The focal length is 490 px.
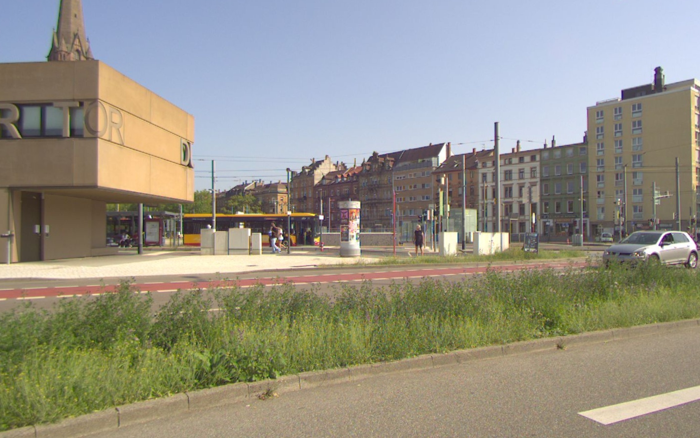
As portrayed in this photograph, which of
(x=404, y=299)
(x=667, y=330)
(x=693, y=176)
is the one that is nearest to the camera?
(x=404, y=299)

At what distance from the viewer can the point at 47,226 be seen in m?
20.9

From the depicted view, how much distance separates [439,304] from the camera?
6.39m

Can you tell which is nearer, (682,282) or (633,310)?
(633,310)

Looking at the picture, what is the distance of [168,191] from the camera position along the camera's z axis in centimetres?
2468

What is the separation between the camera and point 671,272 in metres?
10.6

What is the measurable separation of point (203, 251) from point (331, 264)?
1079cm

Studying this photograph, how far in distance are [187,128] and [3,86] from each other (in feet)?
30.8

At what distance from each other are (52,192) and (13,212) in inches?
92.5

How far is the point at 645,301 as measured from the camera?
754 cm

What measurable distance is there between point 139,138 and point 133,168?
141 centimetres

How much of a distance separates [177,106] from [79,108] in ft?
24.6

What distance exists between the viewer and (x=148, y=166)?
22522mm

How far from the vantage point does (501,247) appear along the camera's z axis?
73.2 ft

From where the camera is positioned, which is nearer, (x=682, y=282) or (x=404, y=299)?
(x=404, y=299)

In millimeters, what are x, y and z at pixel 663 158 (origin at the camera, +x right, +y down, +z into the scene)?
(49614, -9232, 77159)

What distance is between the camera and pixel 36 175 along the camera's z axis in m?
18.5

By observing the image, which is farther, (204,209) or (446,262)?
(204,209)

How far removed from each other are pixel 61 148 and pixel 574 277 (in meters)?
18.2

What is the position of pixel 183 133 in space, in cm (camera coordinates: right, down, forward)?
(-907, -448, 2642)

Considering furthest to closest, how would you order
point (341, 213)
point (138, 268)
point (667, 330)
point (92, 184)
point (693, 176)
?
point (693, 176), point (341, 213), point (92, 184), point (138, 268), point (667, 330)

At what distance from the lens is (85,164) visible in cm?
1836

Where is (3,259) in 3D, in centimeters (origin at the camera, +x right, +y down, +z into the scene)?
(-1298, 146, 1810)
